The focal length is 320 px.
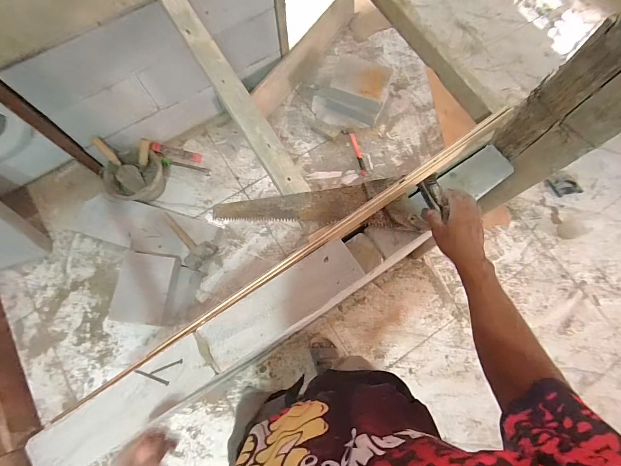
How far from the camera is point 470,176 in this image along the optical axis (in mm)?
636

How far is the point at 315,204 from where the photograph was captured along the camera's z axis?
630mm

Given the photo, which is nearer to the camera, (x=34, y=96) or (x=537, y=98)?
(x=537, y=98)

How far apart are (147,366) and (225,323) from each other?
4.78 inches

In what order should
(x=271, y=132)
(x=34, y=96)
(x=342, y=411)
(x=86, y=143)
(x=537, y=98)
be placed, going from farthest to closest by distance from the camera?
(x=86, y=143) → (x=34, y=96) → (x=271, y=132) → (x=537, y=98) → (x=342, y=411)

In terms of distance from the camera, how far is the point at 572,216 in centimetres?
137.9

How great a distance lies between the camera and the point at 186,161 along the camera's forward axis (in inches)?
58.06

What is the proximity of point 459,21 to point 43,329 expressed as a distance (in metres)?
2.34

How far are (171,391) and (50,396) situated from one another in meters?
1.16

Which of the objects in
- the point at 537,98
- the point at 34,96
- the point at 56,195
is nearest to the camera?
the point at 537,98

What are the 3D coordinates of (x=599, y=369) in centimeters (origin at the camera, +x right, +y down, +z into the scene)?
(110.8, 52.3, 123.2)

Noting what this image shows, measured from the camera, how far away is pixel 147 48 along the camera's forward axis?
43.39 inches

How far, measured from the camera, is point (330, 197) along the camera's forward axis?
0.63 meters

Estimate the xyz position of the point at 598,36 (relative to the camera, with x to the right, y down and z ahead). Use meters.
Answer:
(0.388, -0.265, 0.434)

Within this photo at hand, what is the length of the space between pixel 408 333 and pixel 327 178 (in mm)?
750

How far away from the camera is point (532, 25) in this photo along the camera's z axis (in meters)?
1.69

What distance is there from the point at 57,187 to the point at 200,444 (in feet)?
4.03

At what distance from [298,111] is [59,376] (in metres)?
1.48

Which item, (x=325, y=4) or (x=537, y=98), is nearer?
(x=537, y=98)

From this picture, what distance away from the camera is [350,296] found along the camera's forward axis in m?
1.33

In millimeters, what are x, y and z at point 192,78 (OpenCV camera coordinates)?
(-470, -615, 1285)

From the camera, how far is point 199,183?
1.46 metres
